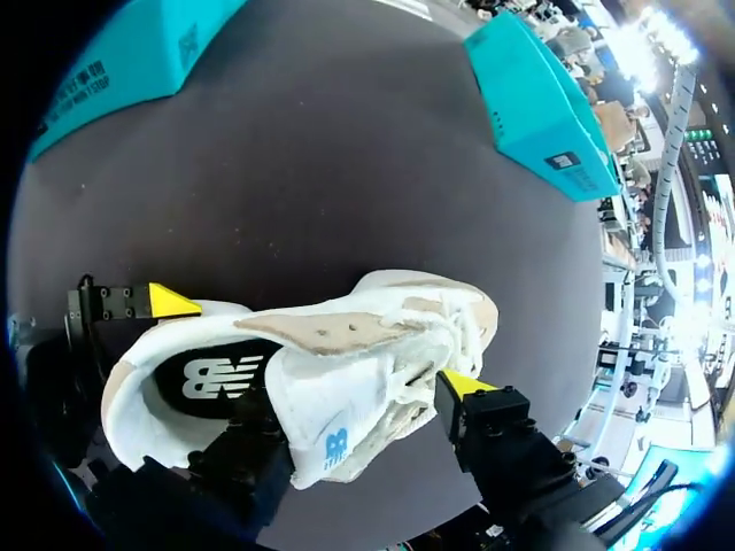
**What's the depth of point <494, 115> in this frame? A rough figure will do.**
0.28 metres.

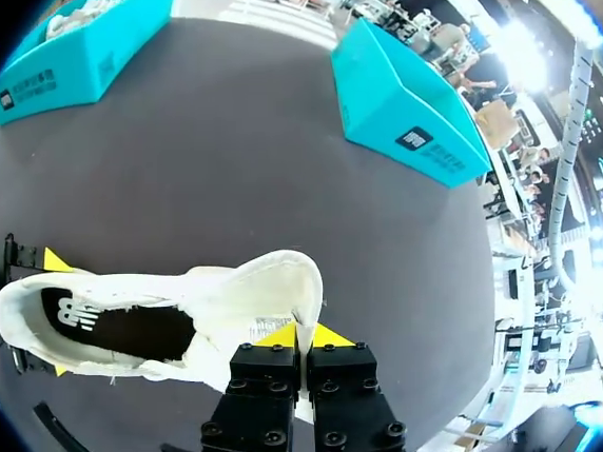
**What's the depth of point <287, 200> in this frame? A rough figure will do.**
0.27 metres.

